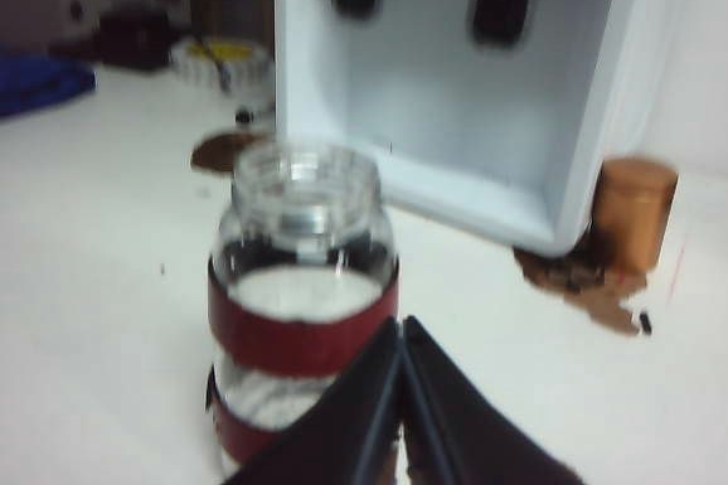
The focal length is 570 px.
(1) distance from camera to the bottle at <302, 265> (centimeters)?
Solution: 16.8cm
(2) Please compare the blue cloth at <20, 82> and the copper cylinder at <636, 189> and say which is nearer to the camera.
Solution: The copper cylinder
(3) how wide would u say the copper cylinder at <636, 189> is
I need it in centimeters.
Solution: 4.5cm
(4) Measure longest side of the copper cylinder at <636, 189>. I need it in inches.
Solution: 2.9in
